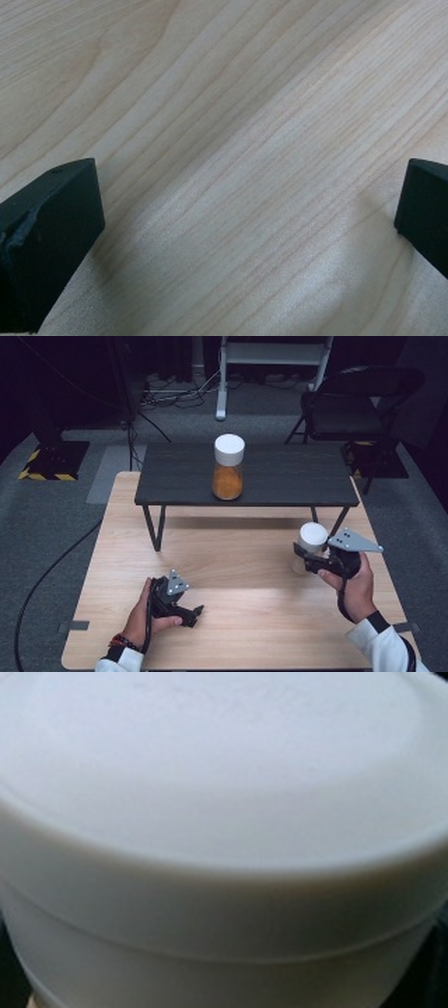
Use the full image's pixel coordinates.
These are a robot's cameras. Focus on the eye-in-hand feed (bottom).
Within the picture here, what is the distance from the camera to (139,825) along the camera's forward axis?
0.05 meters

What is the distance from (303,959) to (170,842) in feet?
0.06

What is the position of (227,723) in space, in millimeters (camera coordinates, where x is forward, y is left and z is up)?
(61, 0, 14)

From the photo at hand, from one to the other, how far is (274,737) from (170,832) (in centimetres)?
2.0

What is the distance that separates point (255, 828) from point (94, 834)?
0.59 inches

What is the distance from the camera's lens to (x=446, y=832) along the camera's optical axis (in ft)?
0.17

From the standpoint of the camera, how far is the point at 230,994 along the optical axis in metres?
0.06

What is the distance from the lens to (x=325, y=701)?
2.64 inches

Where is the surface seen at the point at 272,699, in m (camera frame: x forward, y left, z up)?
(0.066, -0.006, 0.018)

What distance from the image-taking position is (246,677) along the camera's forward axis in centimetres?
7.0

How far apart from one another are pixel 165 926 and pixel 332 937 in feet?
0.05

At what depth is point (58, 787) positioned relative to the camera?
0.05 m

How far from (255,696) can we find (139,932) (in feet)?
0.11

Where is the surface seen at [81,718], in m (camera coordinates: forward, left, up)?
(0.059, 0.017, 0.014)

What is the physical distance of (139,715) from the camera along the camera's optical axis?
0.198ft

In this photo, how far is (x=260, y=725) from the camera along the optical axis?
62mm

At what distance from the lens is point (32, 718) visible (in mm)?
58
